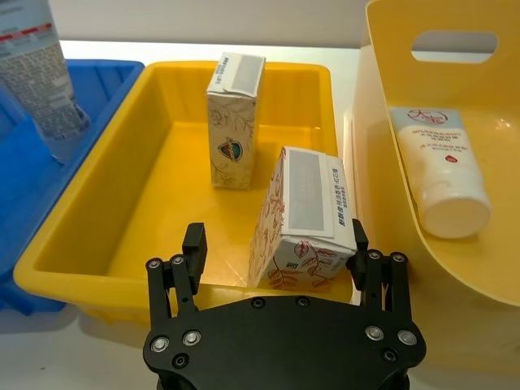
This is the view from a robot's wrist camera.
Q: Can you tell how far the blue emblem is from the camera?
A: 9.5 inches.
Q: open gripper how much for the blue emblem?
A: 0.7 inches.
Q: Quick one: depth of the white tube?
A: 9.6 inches.
